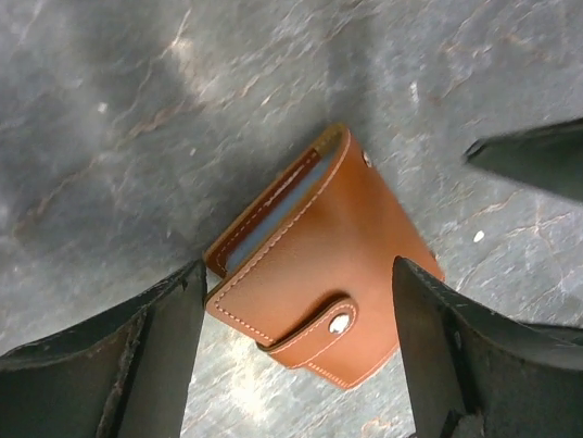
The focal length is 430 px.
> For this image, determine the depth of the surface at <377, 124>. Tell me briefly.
Estimated at 16.8 cm.
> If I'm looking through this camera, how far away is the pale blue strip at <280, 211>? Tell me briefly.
14.9 cm or so.
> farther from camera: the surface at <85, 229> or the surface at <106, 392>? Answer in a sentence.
The surface at <85, 229> is farther.
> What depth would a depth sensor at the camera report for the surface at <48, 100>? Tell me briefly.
Close to 11.3 cm.
